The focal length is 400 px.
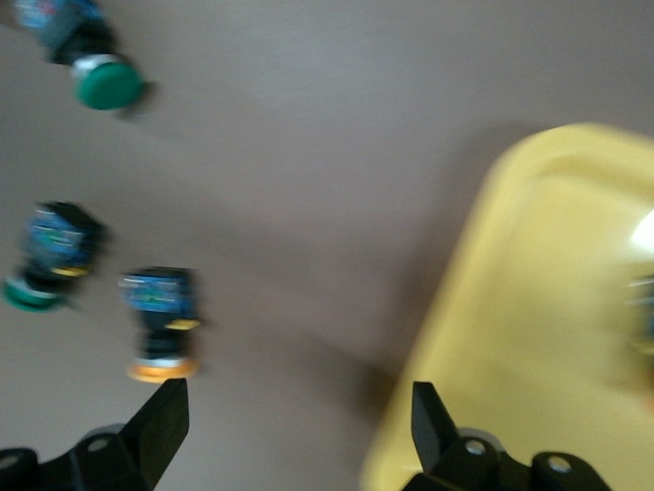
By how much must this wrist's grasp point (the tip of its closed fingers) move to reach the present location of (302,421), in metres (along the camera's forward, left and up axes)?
(0.117, 0.008, -0.065)

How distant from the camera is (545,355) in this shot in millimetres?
236

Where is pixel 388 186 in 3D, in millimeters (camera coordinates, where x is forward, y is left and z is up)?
(240, -36, 37)

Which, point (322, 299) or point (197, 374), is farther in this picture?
point (197, 374)

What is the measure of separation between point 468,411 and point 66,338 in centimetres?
30.4

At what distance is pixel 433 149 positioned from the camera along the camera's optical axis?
0.759 feet

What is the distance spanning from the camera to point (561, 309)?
230mm

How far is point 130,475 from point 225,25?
9.62 inches

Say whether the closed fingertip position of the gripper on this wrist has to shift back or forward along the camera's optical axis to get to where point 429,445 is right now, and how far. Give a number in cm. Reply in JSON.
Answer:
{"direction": "back", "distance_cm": 4.1}

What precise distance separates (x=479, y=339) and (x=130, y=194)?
25.2 cm

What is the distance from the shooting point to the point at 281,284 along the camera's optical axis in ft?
0.87

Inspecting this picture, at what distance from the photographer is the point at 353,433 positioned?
0.899 feet

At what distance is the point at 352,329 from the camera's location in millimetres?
261

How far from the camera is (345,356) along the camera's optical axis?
26.5cm

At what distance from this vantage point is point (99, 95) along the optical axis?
9.49 inches

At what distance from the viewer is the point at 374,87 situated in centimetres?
23.2

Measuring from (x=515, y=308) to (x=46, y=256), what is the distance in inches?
11.98

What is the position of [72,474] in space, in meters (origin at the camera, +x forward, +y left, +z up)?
(0.098, 0.064, -0.057)

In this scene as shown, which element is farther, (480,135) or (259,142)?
(259,142)

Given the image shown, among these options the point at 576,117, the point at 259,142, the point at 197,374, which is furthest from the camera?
the point at 197,374

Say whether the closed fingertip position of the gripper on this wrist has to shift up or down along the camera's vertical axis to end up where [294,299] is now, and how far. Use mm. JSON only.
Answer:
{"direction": "up", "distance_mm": 25}

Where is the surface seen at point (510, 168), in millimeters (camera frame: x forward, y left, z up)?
(199, -92, 40)

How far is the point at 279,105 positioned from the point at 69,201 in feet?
0.57

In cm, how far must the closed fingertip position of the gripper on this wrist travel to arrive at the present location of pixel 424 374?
9.6

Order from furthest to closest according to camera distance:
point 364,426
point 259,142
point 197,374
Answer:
point 197,374 > point 364,426 > point 259,142

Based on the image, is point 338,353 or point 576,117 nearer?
point 576,117

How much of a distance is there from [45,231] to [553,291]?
32.3 cm
